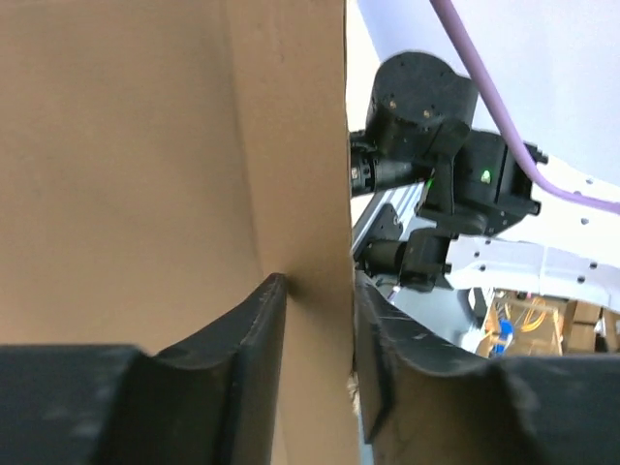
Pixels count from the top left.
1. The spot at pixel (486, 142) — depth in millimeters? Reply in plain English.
The z-distance from the camera to the spot at pixel (486, 142) is 306mm.
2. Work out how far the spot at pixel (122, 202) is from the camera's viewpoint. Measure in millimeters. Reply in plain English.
The camera is separated from the spot at pixel (122, 202) by 177mm.
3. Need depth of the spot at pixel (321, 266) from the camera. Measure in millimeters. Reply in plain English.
In this image, the depth of the spot at pixel (321, 266) is roughly 147mm.
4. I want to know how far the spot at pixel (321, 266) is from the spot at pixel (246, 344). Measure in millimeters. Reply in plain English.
As the crow flies, the spot at pixel (321, 266) to the spot at pixel (246, 344) is 69mm.
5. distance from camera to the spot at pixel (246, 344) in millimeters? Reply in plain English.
The camera sees the spot at pixel (246, 344) at a depth of 80mm.
